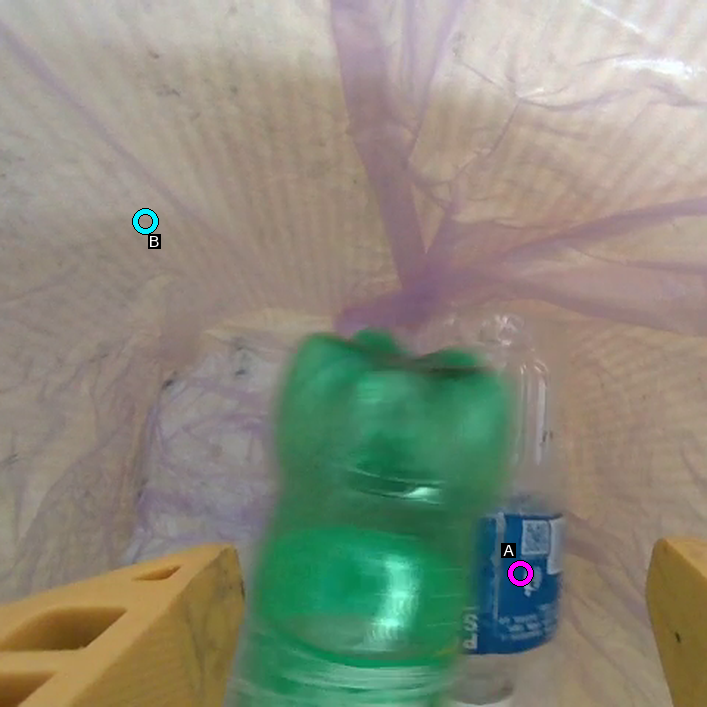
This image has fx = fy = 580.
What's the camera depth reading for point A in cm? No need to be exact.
19 centimetres
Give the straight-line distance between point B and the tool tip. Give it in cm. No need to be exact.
13 centimetres
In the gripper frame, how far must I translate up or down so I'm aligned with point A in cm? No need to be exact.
7 centimetres down
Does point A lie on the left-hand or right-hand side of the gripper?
right
